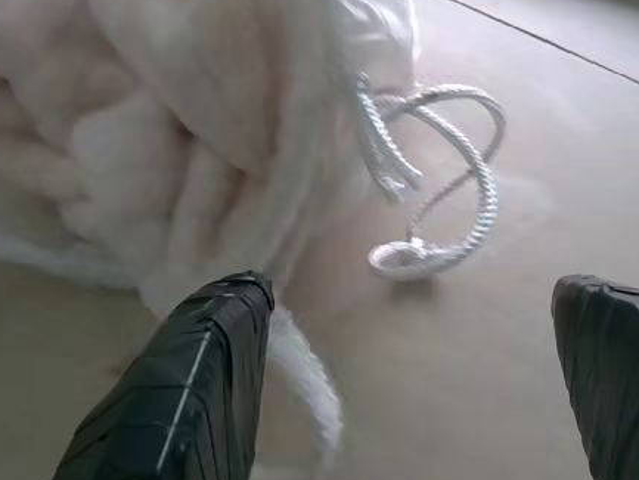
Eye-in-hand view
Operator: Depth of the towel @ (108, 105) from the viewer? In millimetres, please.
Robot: 151 mm
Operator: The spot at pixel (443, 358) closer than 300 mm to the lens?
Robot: yes
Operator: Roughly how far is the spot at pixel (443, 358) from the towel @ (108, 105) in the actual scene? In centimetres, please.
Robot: 10.8 cm
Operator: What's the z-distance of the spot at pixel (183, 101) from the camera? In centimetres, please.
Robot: 13.9 cm
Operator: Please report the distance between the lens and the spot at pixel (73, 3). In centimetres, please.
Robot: 15.4 cm
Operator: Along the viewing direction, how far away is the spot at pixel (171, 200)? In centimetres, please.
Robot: 15.2 cm
